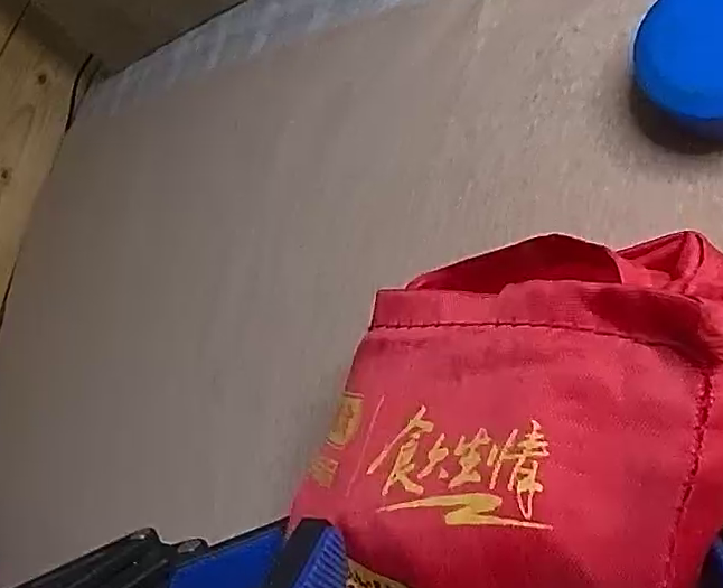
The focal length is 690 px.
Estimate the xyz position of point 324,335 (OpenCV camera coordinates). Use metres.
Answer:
(-0.012, 0.013, 0.220)

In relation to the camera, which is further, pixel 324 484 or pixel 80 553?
pixel 80 553

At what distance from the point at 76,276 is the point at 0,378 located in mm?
147

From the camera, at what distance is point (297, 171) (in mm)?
264

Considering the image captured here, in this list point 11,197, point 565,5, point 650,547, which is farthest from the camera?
point 11,197

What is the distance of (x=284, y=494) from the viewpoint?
0.211 metres

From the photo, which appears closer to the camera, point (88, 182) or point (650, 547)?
point (650, 547)

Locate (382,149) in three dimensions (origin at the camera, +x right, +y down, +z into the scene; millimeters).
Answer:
(6, -49, 232)

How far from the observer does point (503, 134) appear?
19.4 cm

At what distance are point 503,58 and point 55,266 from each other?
0.360 m

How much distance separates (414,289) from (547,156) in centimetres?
6.6

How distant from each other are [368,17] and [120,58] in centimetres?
29.6

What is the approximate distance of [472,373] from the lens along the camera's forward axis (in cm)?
11.7

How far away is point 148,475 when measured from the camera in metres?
0.277

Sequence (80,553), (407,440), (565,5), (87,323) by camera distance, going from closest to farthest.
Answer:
(407,440) → (565,5) → (80,553) → (87,323)

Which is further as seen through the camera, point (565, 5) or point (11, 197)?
point (11, 197)

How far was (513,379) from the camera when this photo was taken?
111 mm

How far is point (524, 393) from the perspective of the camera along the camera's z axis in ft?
0.355

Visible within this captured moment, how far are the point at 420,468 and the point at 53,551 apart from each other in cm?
30.6

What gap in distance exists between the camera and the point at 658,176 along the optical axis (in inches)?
6.06

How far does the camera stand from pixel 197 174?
328 mm

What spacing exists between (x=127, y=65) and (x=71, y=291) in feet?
0.621

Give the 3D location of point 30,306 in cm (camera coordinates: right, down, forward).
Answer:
(-24.7, 0.4, 47.0)
